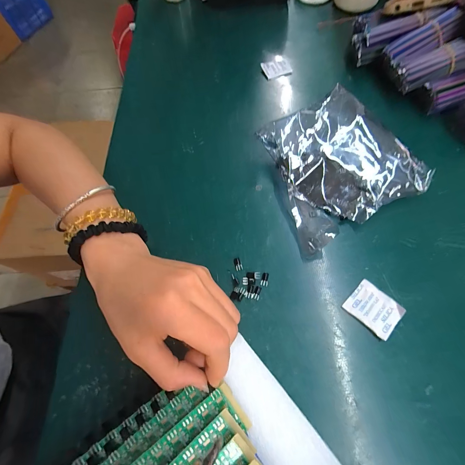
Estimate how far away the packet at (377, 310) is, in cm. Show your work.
Edges: (352, 292), (395, 327)
Actual span ≈ 4.8 cm
Span in pixels = √((395 − 352)² + (327 − 292)²) = 55 px
Focal length ≈ 250 px
Depth = focal length × actual span ÷ span in pixels = 250 × 4.8 ÷ 55 = 21.8 cm
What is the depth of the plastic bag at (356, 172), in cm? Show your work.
Edges: (300, 252), (433, 169)
Actual span ≈ 16.7 cm
Span in pixels = √((433 − 300)² + (252 − 169)²) = 157 px
Depth = focal length × actual span ÷ span in pixels = 250 × 16.7 ÷ 157 = 26.6 cm
